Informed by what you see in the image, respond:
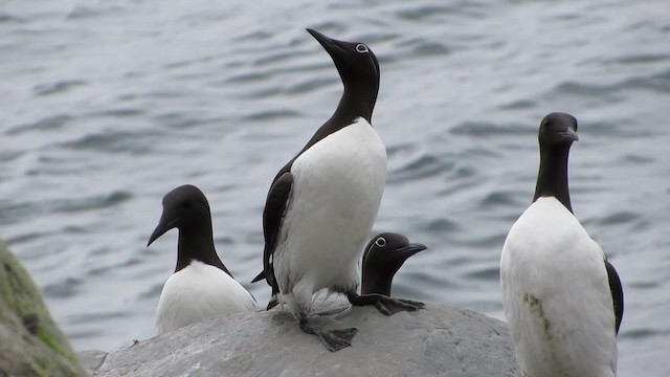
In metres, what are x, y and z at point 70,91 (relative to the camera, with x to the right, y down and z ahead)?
(-3.52, -1.29, 38.75)

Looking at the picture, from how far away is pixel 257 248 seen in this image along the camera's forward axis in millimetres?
29062

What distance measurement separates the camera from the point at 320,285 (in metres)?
14.3

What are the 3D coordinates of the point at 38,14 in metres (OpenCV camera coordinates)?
(-4.63, -2.72, 45.37)

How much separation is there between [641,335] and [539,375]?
11065 millimetres

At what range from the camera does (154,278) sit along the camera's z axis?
2856 centimetres

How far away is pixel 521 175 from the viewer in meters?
30.9

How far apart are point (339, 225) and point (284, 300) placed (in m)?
0.74

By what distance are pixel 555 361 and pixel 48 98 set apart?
25027mm

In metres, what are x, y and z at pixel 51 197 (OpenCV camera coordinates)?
(-3.18, 0.10, 32.62)

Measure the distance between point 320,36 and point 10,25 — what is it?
30573 mm

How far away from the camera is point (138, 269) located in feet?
95.0

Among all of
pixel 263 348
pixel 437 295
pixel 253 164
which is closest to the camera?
pixel 263 348

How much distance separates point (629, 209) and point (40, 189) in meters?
7.42

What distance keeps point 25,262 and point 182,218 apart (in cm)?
1254

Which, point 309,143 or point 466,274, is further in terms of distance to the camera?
point 466,274

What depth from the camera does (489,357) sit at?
14078mm

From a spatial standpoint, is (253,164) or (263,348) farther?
(253,164)

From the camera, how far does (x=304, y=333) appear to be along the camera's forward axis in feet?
46.3

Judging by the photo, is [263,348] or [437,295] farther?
[437,295]

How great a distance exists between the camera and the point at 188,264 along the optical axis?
55.7 ft

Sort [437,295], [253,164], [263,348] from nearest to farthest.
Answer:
[263,348]
[437,295]
[253,164]

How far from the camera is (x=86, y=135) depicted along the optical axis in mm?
35656
